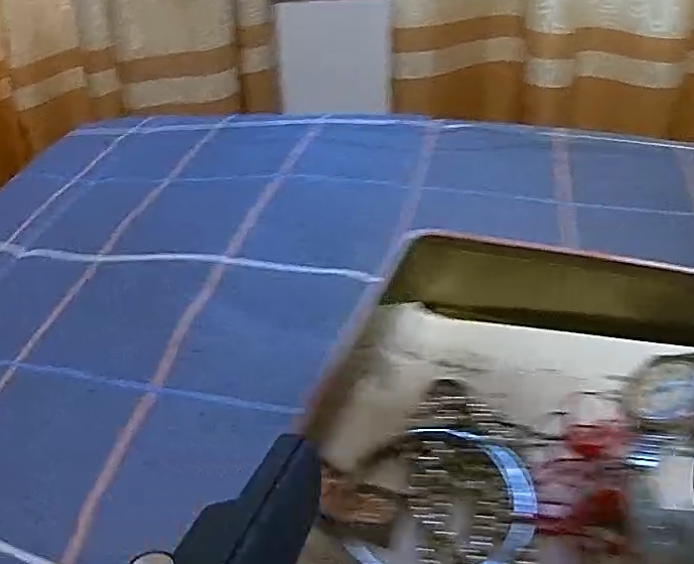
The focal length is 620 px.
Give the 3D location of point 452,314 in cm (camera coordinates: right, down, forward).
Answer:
(4.7, 1.5, 27.2)

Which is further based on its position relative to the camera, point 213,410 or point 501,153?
point 501,153

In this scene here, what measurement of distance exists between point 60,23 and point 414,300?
2.653ft

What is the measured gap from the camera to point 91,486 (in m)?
0.216

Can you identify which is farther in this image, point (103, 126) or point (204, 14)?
point (204, 14)

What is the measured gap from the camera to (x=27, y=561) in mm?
189

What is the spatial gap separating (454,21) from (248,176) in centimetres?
44.0

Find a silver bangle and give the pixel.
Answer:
(457, 512)

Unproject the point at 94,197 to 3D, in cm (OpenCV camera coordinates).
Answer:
(-18.2, -5.7, 41.1)

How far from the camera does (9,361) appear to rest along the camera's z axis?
11.01 inches

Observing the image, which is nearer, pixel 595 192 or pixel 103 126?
pixel 595 192

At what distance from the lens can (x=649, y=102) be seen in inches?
26.58

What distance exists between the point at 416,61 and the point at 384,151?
0.360 metres

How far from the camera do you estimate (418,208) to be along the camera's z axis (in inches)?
13.95

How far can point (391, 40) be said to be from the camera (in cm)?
72.0

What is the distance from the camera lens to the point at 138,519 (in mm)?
203

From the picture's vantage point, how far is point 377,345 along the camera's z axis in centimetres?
24.3

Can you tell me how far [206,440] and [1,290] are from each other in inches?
7.60
